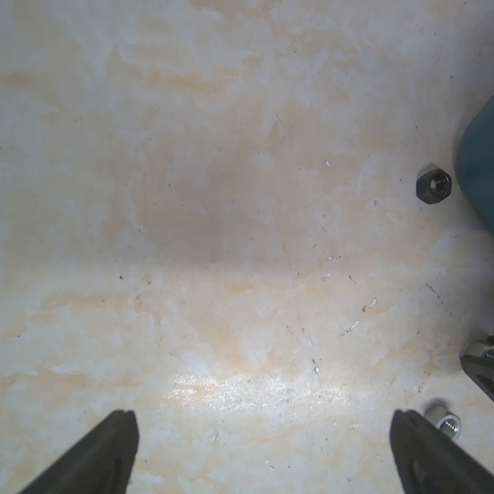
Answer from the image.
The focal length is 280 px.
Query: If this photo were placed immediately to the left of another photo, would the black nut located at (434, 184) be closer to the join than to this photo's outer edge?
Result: yes
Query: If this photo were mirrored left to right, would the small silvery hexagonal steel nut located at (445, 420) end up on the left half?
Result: yes
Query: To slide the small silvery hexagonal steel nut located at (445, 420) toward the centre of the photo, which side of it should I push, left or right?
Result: right
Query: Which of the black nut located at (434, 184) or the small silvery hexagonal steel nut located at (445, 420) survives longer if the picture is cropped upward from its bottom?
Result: the black nut
